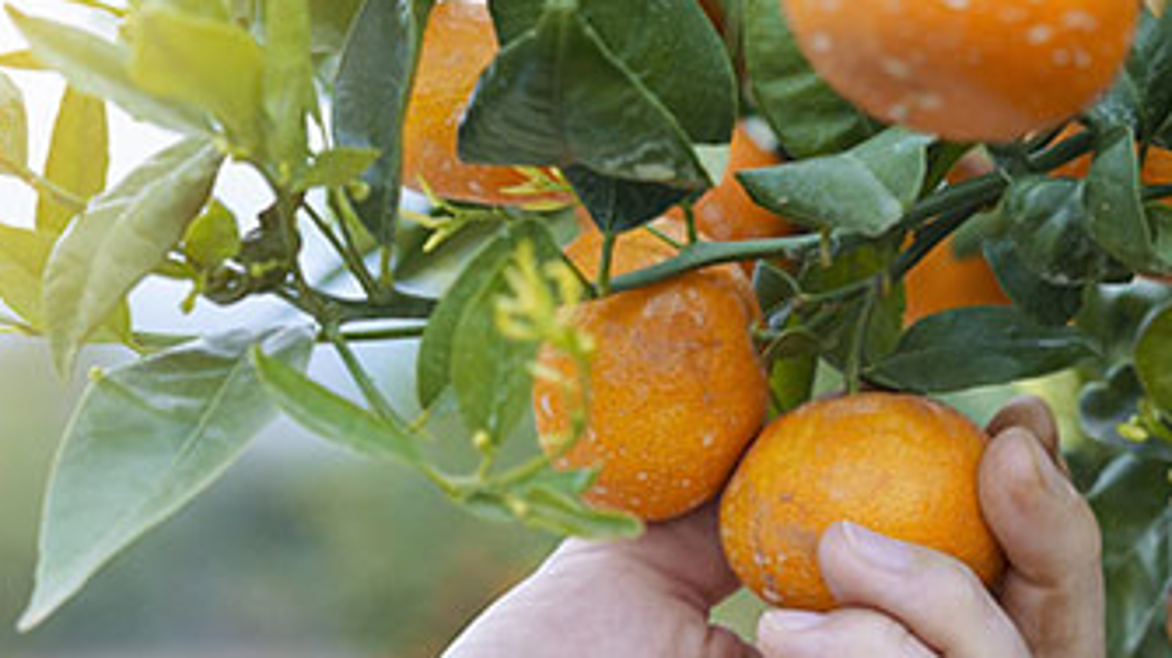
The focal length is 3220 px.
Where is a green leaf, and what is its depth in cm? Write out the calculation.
Location: (148, 449)
Edge pixels: (19, 624), (288, 327)
Size in pixels = √((288 − 19)² + (624 − 327)²) = 401 px
Real size ≈ 7.9 cm
Distance = focal length × real size / size in pixels = 3220 × 7.9 / 401 = 63.4 cm
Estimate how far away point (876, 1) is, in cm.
56.5
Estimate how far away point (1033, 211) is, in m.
0.69
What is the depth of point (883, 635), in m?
0.73
